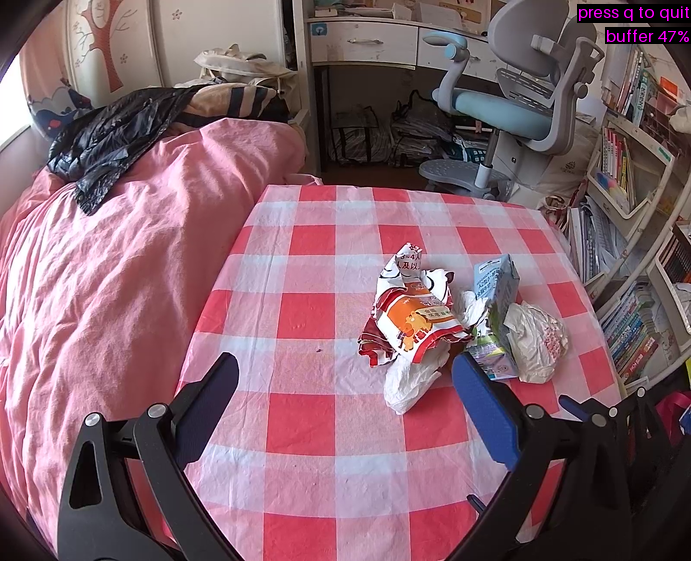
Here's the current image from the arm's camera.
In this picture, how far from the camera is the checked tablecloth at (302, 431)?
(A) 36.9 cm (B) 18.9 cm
B
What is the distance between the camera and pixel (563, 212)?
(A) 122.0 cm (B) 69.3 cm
B
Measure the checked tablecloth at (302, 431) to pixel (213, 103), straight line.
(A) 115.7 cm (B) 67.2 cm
B
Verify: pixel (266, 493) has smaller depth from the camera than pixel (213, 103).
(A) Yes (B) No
A
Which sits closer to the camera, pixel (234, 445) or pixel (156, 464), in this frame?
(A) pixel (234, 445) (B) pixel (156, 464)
B
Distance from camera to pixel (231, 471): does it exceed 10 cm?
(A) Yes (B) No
A
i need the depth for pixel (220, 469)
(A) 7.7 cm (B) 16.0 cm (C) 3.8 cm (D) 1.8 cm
B
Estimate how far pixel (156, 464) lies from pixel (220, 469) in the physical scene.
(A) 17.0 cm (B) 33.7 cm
A
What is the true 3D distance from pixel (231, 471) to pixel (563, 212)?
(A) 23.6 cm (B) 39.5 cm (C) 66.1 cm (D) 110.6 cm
D
